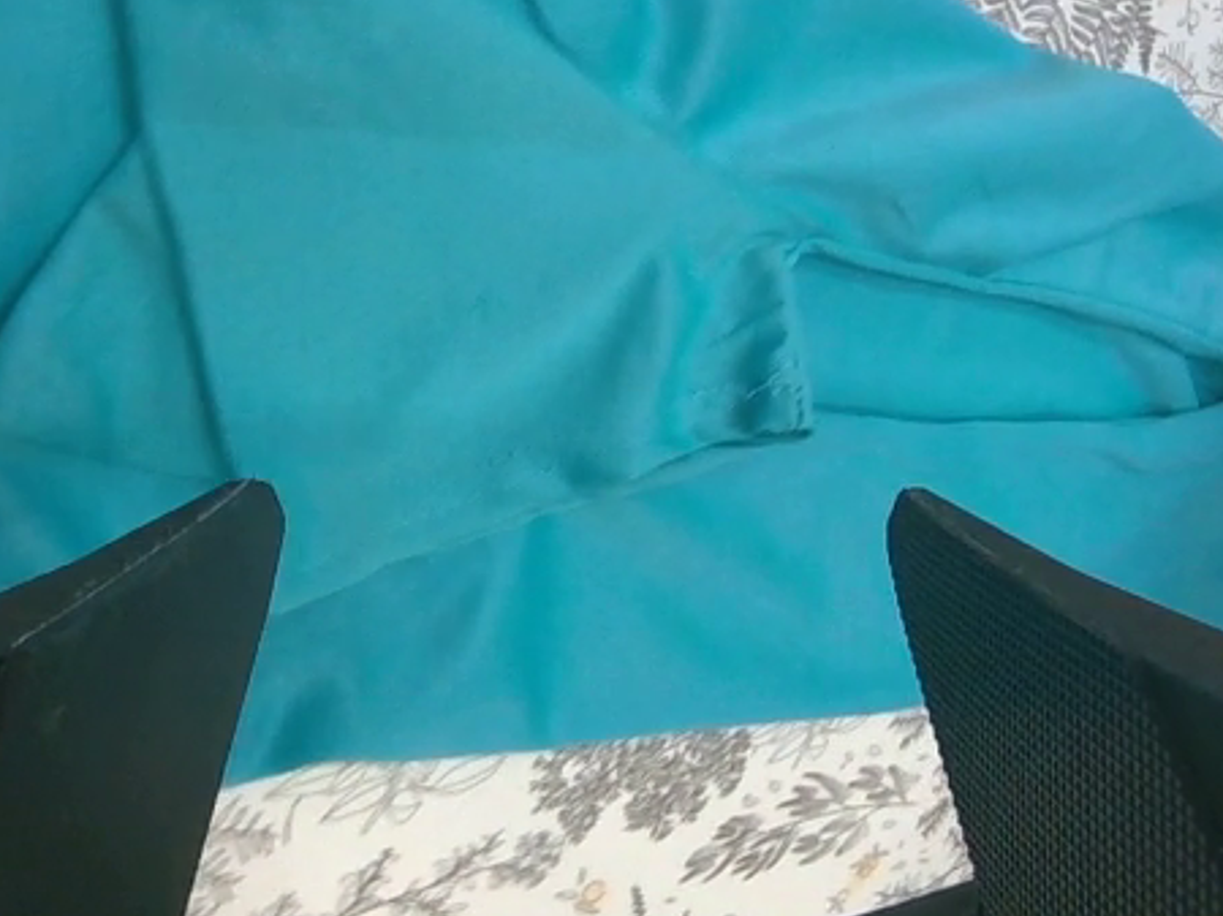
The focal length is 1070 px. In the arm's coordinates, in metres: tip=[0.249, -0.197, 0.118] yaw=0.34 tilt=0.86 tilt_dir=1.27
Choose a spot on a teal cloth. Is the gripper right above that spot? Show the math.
Teal cloth: at (379, 131)
Spot straight below the gripper: (324, 381)
Error right in the image ≈ 0.013 m
Error up in the image ≈ 0.052 m
Image right, in the arm's axes = (cos(yaw), sin(yaw)) = (cos(0.34), sin(0.34)) = (0.943, 0.333)
Image up, in the arm's axes = (-sin(yaw), cos(yaw)) = (-0.333, 0.943)
Move = error right * image right + error up * image up = 0.013 * (0.943, 0.333) + 0.052 * (-0.333, 0.943) = (-0.005, 0.053) m
Goal = tip + move = (0.249, -0.197) + (-0.005, 0.053) = (0.244, -0.144) m
Distance to move = sqrt((-0.005)^2 + 0.053^2) = 0.053 m
Lined up (within 0.02 m)? 0.053 >= 0.02, so no
